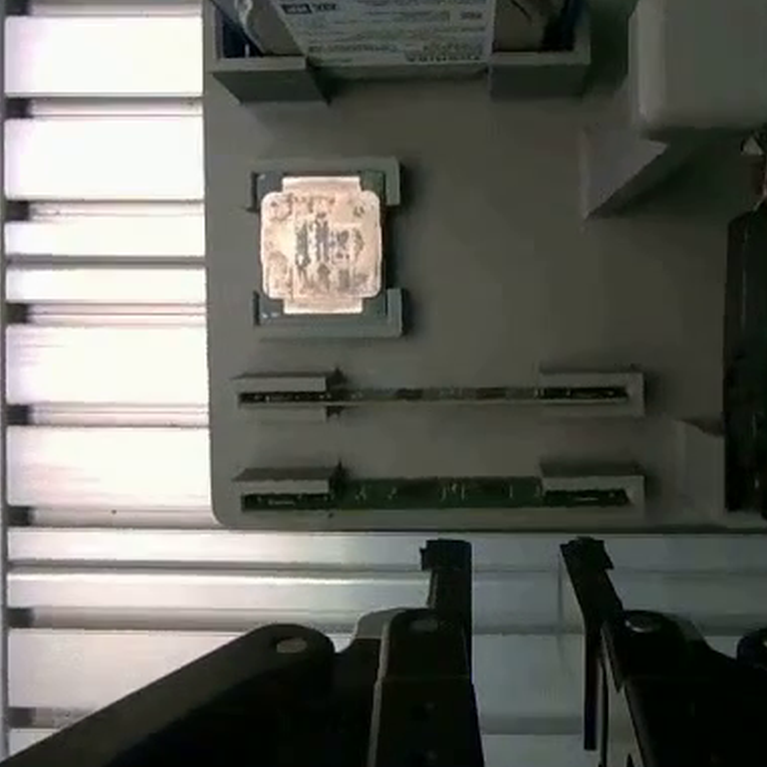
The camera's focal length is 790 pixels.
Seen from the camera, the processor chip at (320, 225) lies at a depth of 28.1 cm.
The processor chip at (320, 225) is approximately 4.3 cm in width.
